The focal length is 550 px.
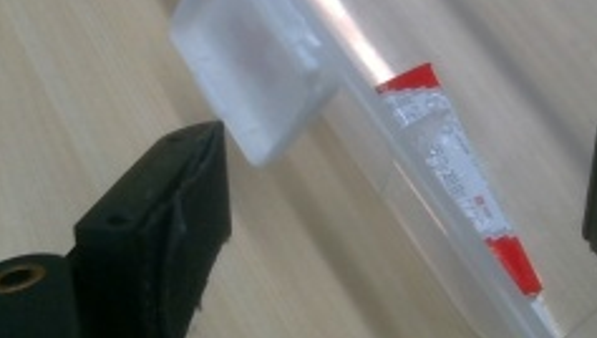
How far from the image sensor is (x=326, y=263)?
240 mm

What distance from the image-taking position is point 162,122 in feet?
0.855

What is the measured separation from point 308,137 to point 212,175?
16.4 cm

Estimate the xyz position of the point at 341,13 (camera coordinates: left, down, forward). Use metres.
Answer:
(-0.022, -0.077, 0.267)

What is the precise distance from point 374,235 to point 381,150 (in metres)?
0.039

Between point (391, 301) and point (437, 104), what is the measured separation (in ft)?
0.287

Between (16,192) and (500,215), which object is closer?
(500,215)

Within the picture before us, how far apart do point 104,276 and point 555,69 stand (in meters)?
0.243

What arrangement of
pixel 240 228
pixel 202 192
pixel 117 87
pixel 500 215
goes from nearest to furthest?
1. pixel 202 192
2. pixel 500 215
3. pixel 240 228
4. pixel 117 87

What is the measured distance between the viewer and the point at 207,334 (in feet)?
0.777

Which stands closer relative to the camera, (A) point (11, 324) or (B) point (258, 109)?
(A) point (11, 324)

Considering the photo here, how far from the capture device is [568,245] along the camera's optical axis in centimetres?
23.4

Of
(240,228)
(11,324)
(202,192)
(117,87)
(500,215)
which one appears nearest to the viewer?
(11,324)

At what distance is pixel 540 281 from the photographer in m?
0.228

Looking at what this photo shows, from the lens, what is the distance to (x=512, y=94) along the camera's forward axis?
0.824 feet

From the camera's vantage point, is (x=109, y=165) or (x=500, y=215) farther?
(x=109, y=165)

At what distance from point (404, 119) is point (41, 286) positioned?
0.191 meters

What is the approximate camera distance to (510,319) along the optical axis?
216 millimetres

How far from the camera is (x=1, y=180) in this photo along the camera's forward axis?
0.260 metres

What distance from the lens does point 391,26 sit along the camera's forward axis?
26.4 centimetres

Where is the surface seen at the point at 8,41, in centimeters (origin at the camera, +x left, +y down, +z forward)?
(14.0, -6.2, 27.6)

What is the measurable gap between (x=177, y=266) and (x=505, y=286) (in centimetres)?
17.0

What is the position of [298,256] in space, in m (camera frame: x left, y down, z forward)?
(-0.001, 0.037, 0.242)
